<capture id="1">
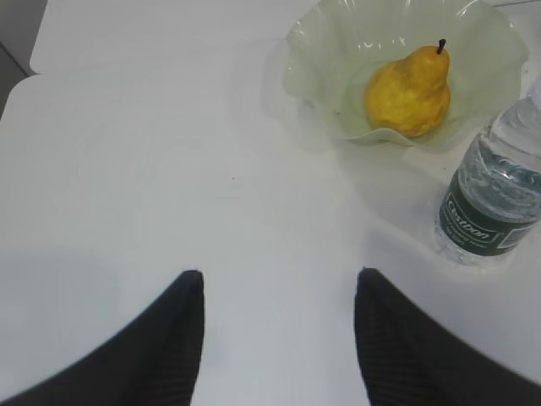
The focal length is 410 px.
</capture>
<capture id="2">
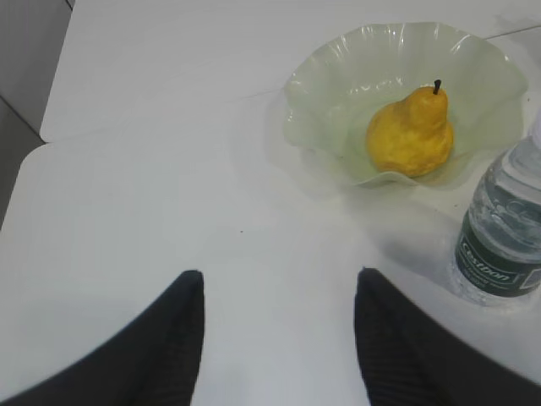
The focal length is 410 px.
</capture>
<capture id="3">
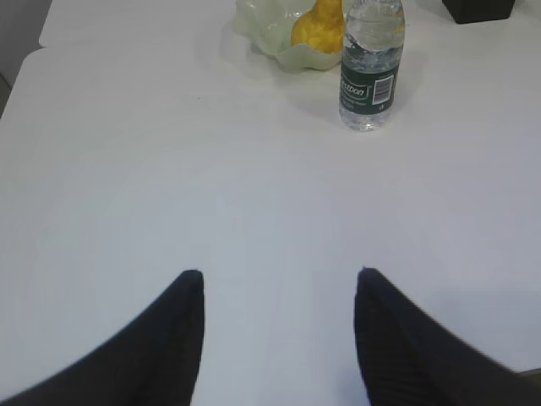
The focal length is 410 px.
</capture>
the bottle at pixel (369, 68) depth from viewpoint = 40.4 centimeters
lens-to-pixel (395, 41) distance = 39.3 centimeters
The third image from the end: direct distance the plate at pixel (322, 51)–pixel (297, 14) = 10.4 centimeters
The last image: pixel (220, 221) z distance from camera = 41.5 centimeters
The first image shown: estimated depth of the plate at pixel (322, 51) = 43.8 centimeters
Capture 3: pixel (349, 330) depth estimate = 33.7 centimeters
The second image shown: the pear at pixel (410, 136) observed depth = 34.7 centimeters
